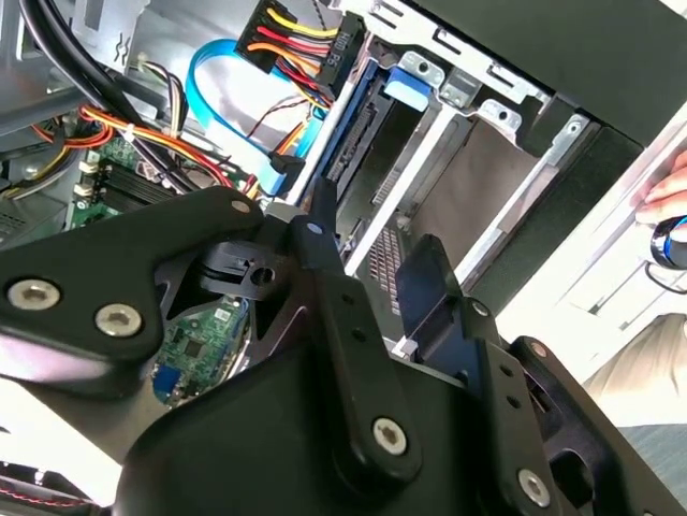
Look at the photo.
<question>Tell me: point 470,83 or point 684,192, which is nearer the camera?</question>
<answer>That would be point 470,83.</answer>
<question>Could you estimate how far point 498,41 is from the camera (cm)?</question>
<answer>It's roughly 13.5 centimeters from the lens.</answer>
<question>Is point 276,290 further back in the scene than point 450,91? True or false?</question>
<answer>false</answer>
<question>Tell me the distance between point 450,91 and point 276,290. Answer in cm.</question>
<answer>Roughly 10.3 centimeters in a straight line.</answer>
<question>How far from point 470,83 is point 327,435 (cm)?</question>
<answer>~13.8 centimeters</answer>
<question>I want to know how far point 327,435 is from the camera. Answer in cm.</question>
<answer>Depth: 6.7 centimeters.</answer>
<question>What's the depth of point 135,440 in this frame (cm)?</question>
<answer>Roughly 6.2 centimeters.</answer>
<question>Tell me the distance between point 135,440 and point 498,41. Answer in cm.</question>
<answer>Just about 14.5 centimeters.</answer>
